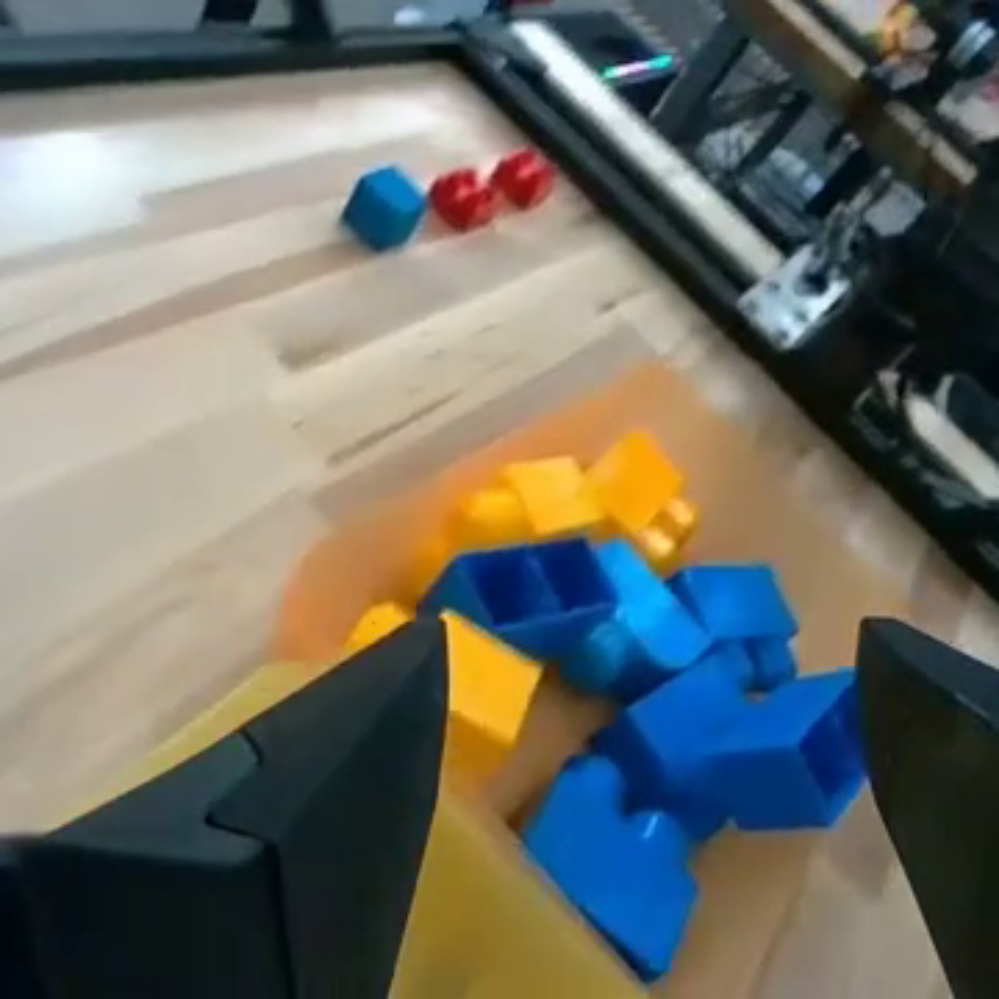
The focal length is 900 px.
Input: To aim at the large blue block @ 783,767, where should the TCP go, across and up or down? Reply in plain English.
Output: The in-plane displacement between the gripper axis and the large blue block @ 783,767 amounts to 2.3 inches right and 5.1 inches down.
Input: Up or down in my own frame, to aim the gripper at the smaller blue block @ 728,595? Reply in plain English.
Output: To aim directly at the smaller blue block @ 728,595, the end effector must shift, in its own frame, down.
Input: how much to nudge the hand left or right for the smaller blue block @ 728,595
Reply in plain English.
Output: The side-to-side move that centers the gripper on the smaller blue block @ 728,595 is 2.3 inches right.
